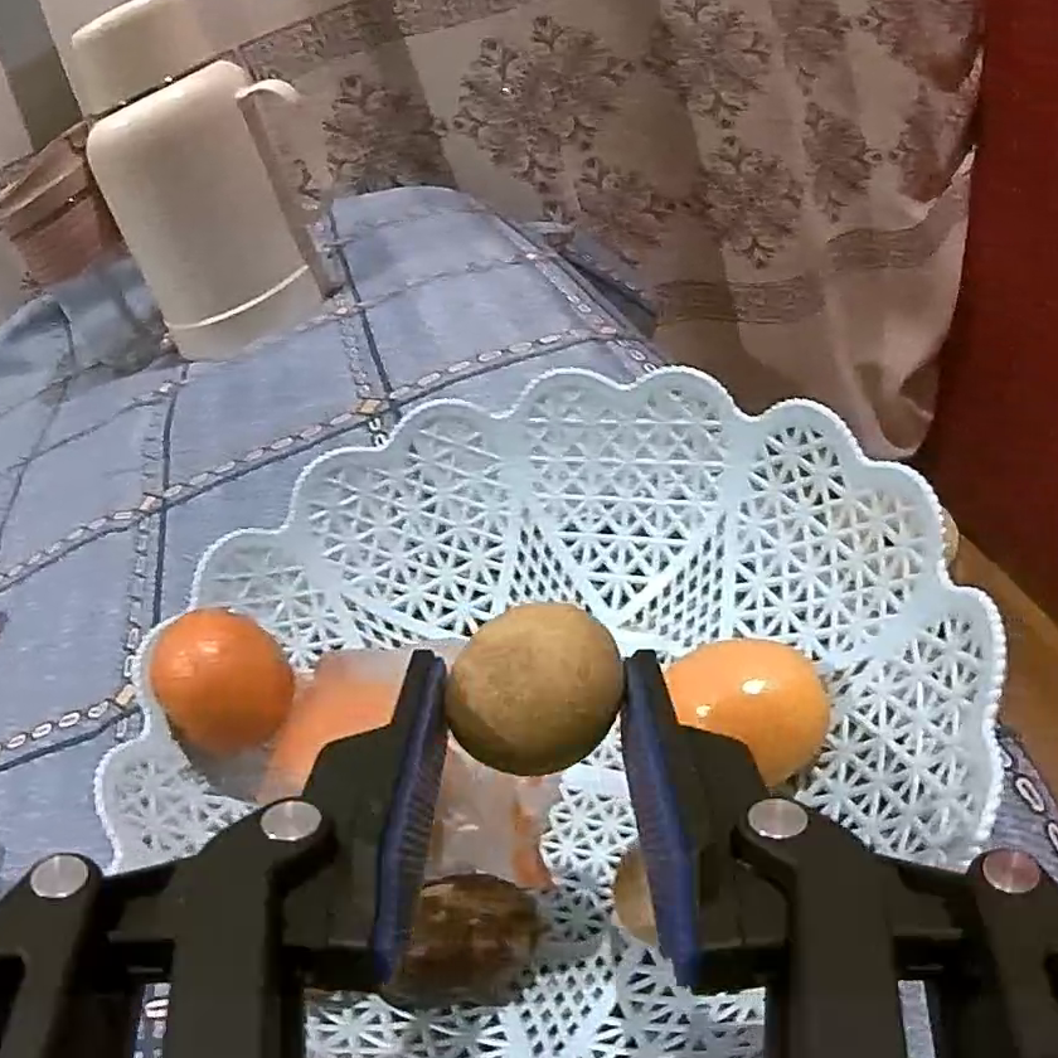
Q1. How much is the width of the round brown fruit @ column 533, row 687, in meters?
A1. Somewhere near 0.027 m.

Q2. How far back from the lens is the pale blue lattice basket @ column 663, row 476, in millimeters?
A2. The depth is 235 mm.

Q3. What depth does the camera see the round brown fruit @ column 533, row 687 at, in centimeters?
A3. The round brown fruit @ column 533, row 687 sits about 11.0 cm away.

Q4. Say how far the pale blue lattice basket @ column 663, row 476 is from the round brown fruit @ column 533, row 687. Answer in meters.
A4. Straight line: 0.135 m.

